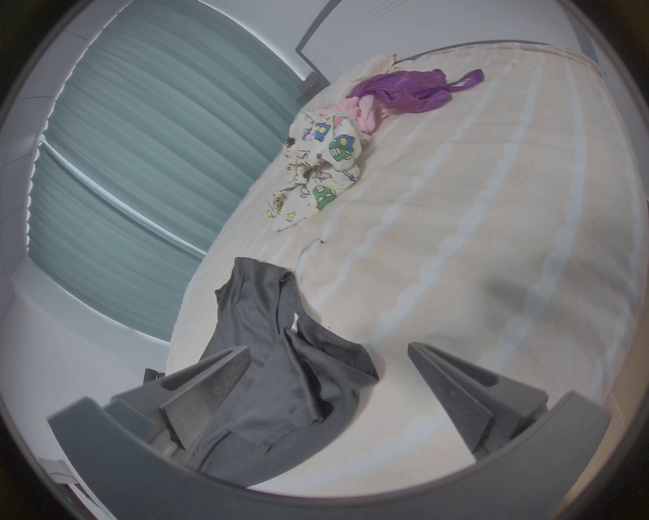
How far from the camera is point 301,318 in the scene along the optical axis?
193 mm

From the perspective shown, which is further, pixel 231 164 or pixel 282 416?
pixel 231 164

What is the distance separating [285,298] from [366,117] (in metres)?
0.38

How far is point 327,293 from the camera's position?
197 millimetres

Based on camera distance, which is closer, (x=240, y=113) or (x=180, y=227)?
(x=240, y=113)

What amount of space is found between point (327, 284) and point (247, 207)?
2.506 ft

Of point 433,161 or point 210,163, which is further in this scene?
point 210,163

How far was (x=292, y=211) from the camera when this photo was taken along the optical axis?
0.33 metres

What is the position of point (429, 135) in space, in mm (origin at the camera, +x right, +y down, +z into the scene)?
(153, -183, 200)

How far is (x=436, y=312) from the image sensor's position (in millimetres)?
113

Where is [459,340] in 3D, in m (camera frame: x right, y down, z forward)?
(0.091, 0.053, 0.094)

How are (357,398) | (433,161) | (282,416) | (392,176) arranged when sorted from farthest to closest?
(392,176) → (433,161) → (282,416) → (357,398)

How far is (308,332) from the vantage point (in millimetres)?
179

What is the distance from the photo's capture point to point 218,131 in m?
1.07

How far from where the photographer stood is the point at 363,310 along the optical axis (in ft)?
0.52

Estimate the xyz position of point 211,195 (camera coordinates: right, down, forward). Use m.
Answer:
(-0.980, -0.562, 1.300)

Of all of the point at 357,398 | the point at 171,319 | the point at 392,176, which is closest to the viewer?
the point at 357,398

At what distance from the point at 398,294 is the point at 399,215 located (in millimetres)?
87

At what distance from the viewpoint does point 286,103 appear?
117.7cm

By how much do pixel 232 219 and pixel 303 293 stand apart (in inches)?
40.34

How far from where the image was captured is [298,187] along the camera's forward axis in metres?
0.34

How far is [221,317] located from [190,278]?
1.68 metres

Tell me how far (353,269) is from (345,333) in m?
0.07
